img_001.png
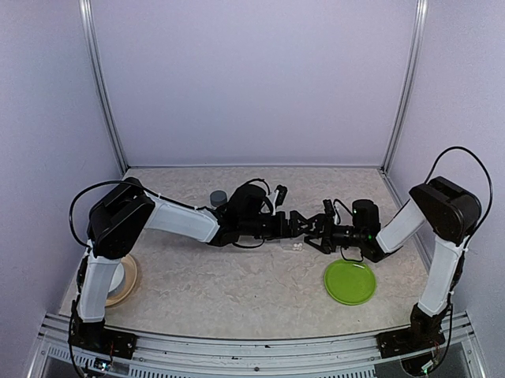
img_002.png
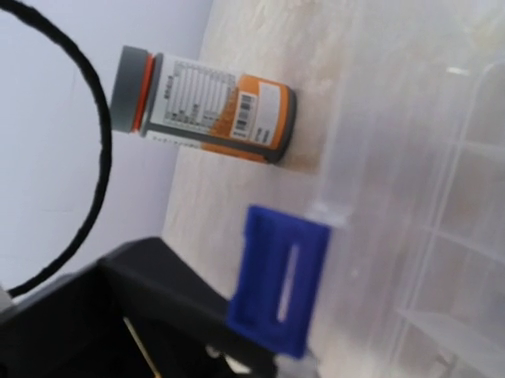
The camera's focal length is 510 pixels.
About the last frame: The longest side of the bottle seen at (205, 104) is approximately 0.108 metres.
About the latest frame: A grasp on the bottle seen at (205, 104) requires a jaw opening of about 0.047 metres.
